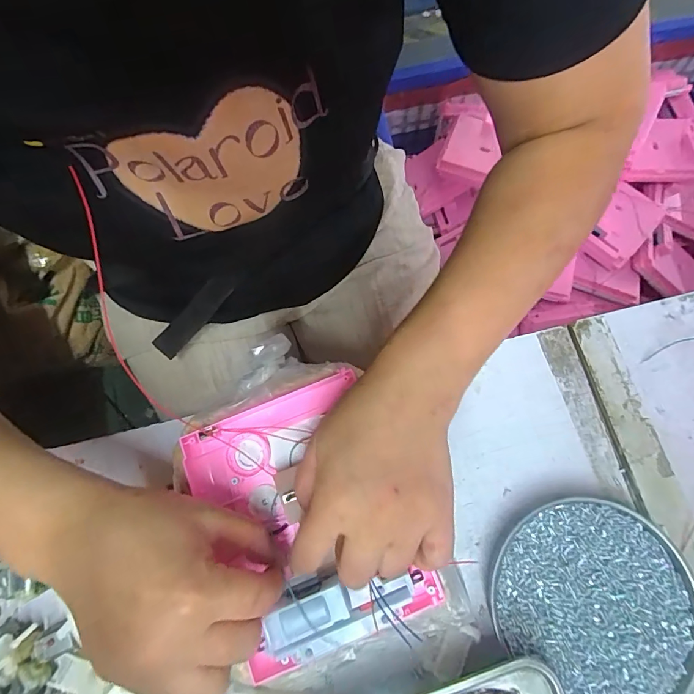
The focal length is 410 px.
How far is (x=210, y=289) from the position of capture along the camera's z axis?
38.0cm

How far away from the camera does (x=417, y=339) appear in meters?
0.243

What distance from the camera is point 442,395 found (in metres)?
0.242

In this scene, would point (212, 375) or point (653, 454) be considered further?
point (212, 375)

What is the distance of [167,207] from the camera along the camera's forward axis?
24.3 cm

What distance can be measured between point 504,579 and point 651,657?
9.8 cm

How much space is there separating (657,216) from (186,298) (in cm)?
81.5

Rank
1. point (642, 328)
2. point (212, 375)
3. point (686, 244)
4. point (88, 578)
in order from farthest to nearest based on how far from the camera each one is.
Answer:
1. point (686, 244)
2. point (212, 375)
3. point (642, 328)
4. point (88, 578)

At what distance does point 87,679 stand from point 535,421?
0.369 m

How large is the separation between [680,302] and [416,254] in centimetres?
24.5

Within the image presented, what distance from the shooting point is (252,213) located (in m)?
0.257

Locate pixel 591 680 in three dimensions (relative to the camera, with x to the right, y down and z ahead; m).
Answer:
(0.159, 0.217, 0.271)

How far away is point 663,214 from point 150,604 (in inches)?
36.68

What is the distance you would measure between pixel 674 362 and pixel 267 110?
14.06 inches

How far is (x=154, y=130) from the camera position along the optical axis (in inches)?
7.52

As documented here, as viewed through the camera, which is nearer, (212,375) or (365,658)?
(365,658)

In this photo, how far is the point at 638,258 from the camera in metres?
0.734

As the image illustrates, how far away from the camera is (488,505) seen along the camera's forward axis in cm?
31.9

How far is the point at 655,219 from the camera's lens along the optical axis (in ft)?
2.426

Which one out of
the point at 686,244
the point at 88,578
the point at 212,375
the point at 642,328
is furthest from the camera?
the point at 686,244

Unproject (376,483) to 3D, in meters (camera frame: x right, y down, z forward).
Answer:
(0.016, 0.074, 0.225)

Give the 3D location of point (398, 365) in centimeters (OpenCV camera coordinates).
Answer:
(3.0, 1.1, 24.1)

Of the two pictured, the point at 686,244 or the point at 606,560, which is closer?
the point at 606,560
